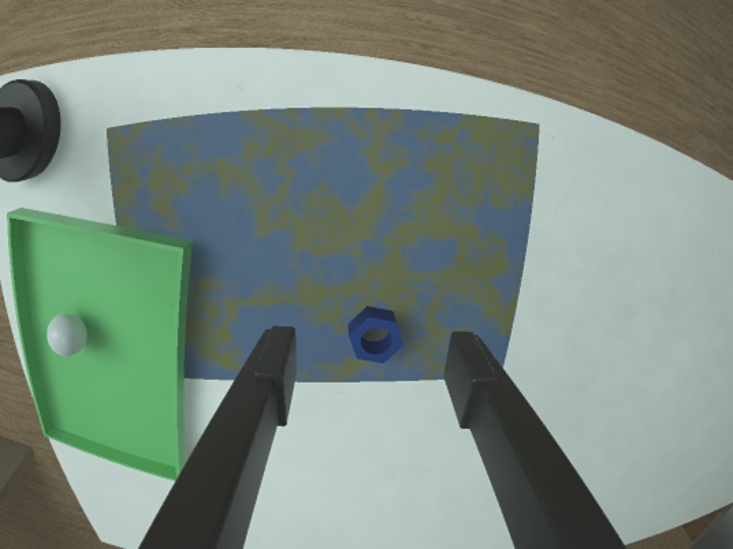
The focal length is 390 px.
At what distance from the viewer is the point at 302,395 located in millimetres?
341

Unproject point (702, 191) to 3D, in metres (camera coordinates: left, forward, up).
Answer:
(-0.349, 0.298, 0.090)

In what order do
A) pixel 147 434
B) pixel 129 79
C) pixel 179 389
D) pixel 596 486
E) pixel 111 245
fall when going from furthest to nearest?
pixel 596 486 > pixel 147 434 > pixel 179 389 > pixel 111 245 > pixel 129 79

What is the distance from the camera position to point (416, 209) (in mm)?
289

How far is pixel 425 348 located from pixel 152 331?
9.47 inches

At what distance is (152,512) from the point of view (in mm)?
402

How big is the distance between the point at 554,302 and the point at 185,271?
314 millimetres

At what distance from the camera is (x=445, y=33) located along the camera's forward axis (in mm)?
974

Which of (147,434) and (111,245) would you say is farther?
(147,434)

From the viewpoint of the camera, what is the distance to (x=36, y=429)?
54.21 inches

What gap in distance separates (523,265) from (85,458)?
1.768 ft

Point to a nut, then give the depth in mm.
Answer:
(375, 347), 317 mm

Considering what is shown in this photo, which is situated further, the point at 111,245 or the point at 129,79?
the point at 111,245

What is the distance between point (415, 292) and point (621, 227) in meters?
0.203

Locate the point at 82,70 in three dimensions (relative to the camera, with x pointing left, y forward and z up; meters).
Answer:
(0.221, 0.225, 0.168)

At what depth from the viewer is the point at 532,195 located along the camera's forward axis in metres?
0.291

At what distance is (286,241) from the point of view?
0.290 metres

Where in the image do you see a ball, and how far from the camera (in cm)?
(67, 335), 26.4 cm

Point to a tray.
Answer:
(122, 331)

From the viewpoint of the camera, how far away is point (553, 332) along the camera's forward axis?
1.108ft
